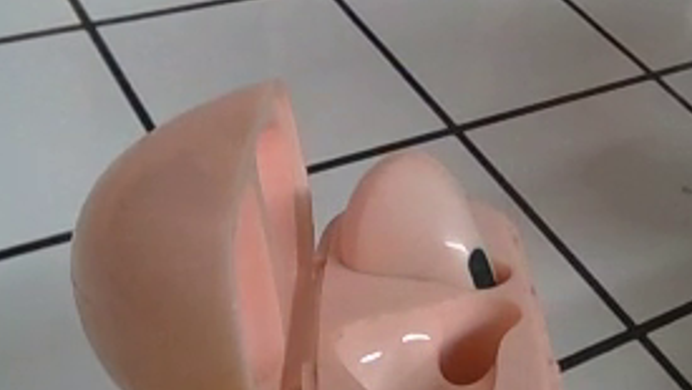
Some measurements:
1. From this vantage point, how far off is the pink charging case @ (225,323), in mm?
67 millimetres.
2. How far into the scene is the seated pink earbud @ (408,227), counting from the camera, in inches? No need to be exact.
4 inches.
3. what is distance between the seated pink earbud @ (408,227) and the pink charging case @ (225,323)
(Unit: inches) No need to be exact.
1 inch.
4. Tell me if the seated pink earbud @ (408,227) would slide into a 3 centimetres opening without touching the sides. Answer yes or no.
Yes.
